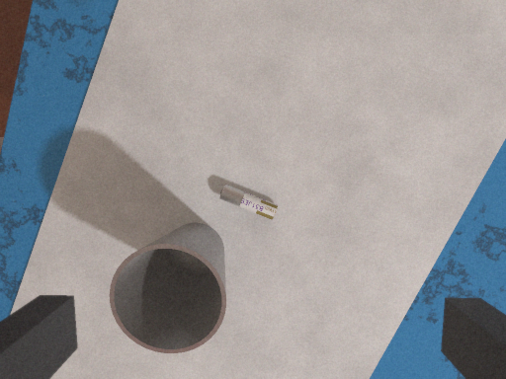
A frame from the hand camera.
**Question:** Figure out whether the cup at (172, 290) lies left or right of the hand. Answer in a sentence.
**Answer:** Relative to the end effector, the cup at (172, 290) falls on the left.

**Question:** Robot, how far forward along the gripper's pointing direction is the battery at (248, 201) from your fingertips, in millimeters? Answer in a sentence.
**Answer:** Looking down the gripper's axis, the fingertips are behind the battery at (248, 201) by 186mm.

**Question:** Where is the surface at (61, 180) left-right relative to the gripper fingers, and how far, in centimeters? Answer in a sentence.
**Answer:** The left-right offset of the surface at (61, 180) with respect to the end effector is 17.8cm to the left.

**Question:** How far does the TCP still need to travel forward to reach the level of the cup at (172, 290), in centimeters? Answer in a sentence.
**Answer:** Depth-wise, along the approach, the cup at (172, 290) lies in front of the fingers by 17.0cm.

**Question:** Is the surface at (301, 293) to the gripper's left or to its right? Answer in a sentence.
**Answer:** The side of the gripper that the surface at (301, 293) is on is the right.

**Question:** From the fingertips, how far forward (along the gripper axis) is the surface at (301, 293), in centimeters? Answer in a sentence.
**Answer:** Projected onto the approach axis, the distance from the fingertips to the surface at (301, 293) comes to 20.3cm.

